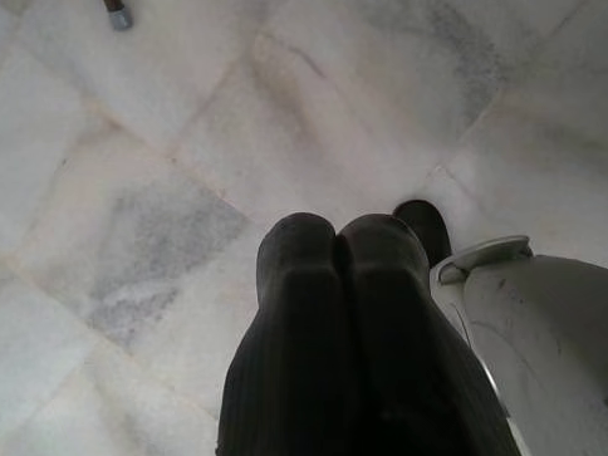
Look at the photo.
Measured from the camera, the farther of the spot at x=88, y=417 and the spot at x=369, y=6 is the spot at x=88, y=417.
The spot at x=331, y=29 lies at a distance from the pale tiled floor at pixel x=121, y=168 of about 12.3 inches.
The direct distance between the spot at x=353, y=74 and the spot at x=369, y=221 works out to 21.1 inches.
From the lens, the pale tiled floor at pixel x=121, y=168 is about 25.3 inches away.
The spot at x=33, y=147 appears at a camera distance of 25.7 inches.
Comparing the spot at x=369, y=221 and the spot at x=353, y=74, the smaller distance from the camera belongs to the spot at x=369, y=221.
